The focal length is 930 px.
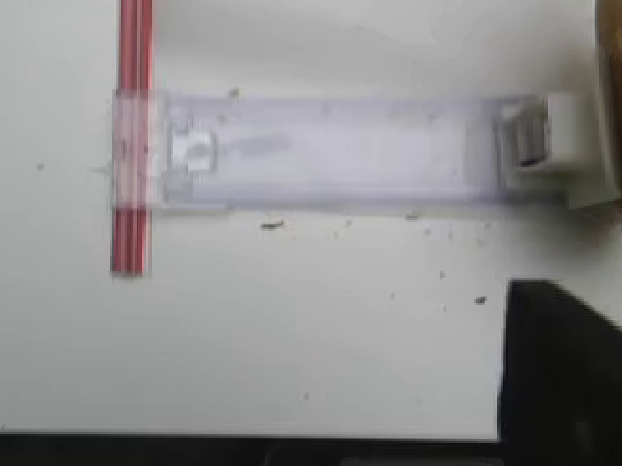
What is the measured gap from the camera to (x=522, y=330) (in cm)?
11.4

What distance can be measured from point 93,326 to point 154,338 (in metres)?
0.019

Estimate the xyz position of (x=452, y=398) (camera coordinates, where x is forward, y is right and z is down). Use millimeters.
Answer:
(293, 42, 49)

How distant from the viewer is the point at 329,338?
0.291 m

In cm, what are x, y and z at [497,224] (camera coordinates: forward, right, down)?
(29.8, 5.8, -0.3)

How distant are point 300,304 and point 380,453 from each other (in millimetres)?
51

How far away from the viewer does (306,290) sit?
0.957 feet

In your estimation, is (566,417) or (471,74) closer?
(566,417)

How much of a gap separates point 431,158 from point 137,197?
0.308ft

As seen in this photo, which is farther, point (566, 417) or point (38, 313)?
point (38, 313)

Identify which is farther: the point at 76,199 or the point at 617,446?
the point at 76,199

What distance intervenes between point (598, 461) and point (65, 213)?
219 mm

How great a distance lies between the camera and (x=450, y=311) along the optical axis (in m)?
0.295

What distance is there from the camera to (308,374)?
290 millimetres

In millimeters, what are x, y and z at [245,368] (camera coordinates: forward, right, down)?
(288, -20, 41)

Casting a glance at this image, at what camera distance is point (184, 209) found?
0.290m

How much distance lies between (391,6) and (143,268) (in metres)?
0.117

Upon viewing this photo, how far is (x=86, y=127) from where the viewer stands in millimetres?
290

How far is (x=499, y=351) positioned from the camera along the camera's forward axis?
29.5 centimetres

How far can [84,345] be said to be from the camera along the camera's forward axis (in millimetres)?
285

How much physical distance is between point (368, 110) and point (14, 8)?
0.120 metres
